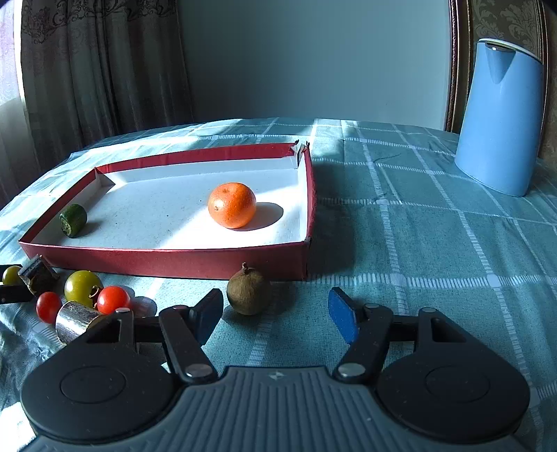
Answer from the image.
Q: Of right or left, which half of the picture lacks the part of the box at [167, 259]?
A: Right.
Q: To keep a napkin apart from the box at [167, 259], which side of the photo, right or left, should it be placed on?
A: Right.
